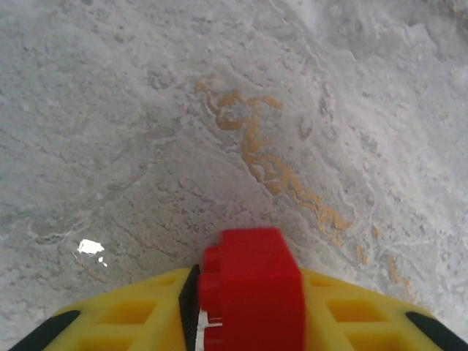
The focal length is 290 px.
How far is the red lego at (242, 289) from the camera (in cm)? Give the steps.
Actual size: about 2.4 cm
Opposite edges: (199, 289), (302, 289)
Apparent size = 302 - 199 = 103 px
Distance = focal length * actual size / apparent size = 290 * 2.4 / 103 = 6.8 cm
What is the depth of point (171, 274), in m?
0.08
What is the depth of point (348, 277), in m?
0.11
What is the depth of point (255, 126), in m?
0.09
